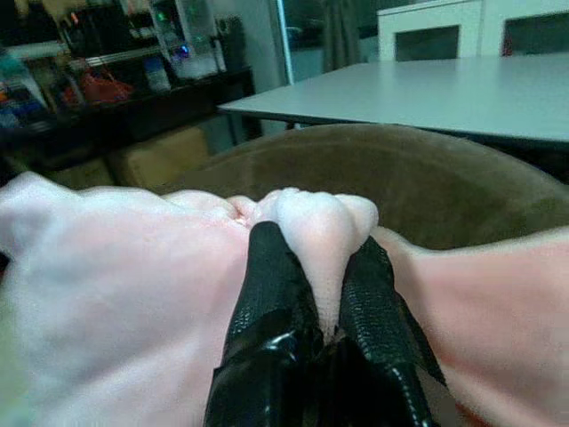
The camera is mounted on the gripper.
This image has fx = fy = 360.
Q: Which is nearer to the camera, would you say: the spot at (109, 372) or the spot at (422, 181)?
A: spot at (109, 372)
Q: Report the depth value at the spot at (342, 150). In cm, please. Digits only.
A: 63.3
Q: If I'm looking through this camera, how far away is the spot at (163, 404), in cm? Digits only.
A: 9.3
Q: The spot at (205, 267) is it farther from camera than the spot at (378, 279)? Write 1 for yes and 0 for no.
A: 1
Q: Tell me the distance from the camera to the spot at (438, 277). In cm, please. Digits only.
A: 9.3
